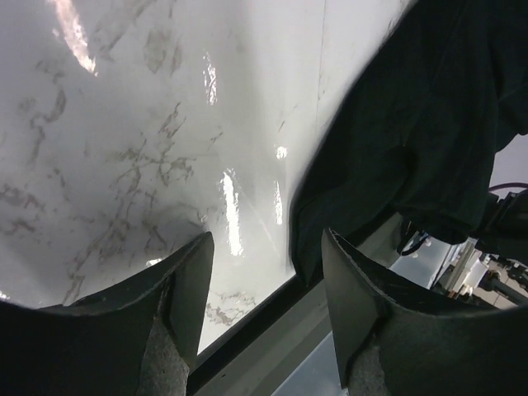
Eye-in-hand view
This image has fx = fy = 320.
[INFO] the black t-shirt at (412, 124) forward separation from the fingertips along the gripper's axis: 9.3 cm
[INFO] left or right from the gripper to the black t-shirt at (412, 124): right
